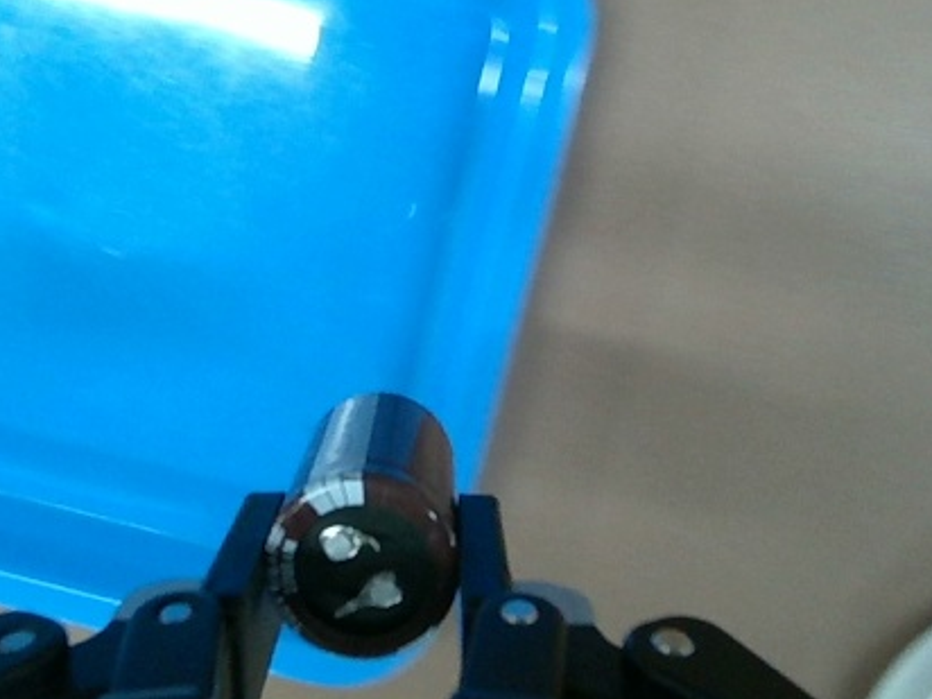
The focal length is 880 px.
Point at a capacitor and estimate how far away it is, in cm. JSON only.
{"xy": [363, 523], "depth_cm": 12.8}
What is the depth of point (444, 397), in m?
0.29
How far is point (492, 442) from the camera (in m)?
0.31
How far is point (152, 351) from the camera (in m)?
0.31
